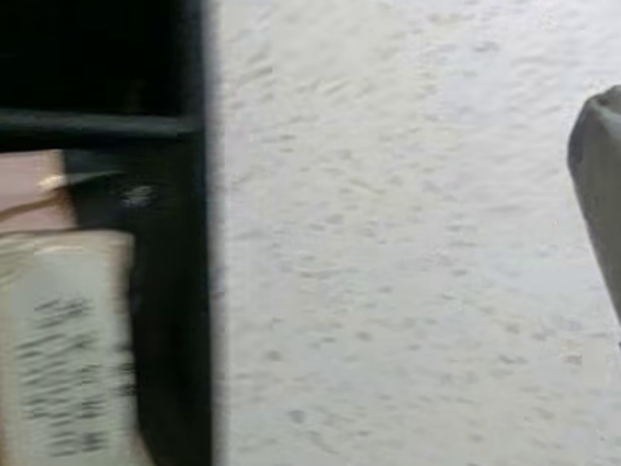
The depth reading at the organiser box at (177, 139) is 0.18m.
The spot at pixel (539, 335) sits 0.29m from the camera.
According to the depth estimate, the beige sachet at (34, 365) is 0.17m from the camera.
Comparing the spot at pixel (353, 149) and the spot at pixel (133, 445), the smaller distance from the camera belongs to the spot at pixel (133, 445).
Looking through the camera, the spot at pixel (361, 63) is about 0.31m away.
